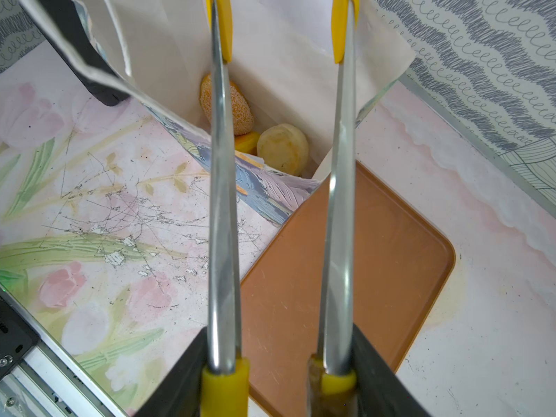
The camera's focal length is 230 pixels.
**Question:** Compute the lateral displacement of the brown tray at (x=405, y=255) from the center of the fingertips.
**Answer:** 0.221 metres right

**Question:** What depth would a depth sensor at the camera report for the brown tray at (x=405, y=255)?
**Answer:** about 0.405 metres

